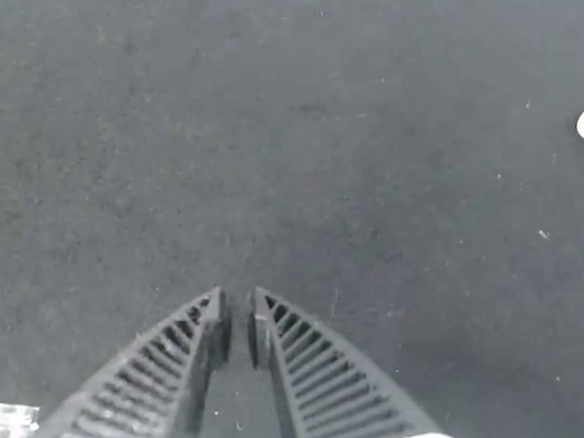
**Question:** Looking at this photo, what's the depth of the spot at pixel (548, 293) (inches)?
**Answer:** roughly 7.4 in

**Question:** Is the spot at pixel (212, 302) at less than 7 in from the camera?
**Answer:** yep

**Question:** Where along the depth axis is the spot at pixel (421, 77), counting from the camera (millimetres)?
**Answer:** roughly 215 mm

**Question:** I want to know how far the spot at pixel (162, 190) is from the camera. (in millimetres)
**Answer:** roughly 204 mm

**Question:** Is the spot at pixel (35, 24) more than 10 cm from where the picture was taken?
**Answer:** yep

